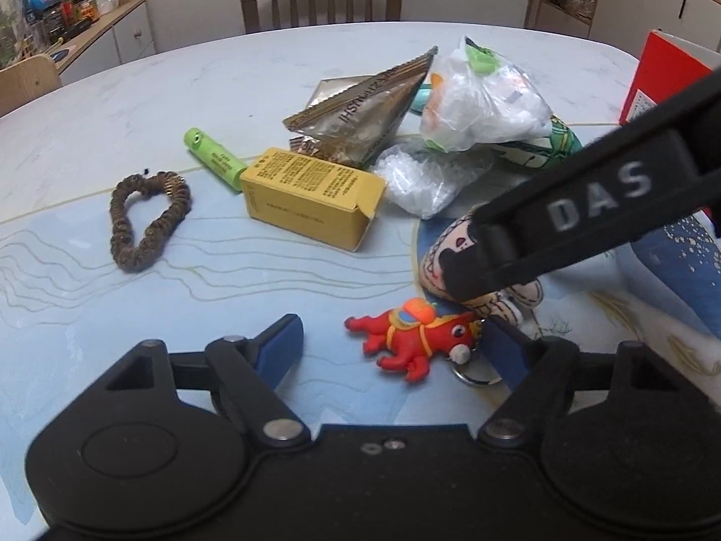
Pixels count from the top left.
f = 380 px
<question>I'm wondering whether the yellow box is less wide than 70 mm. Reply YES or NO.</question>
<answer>YES.</answer>
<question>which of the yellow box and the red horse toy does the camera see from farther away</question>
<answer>yellow box</answer>
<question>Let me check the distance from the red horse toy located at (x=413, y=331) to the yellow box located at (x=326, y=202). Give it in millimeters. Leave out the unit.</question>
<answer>75</answer>
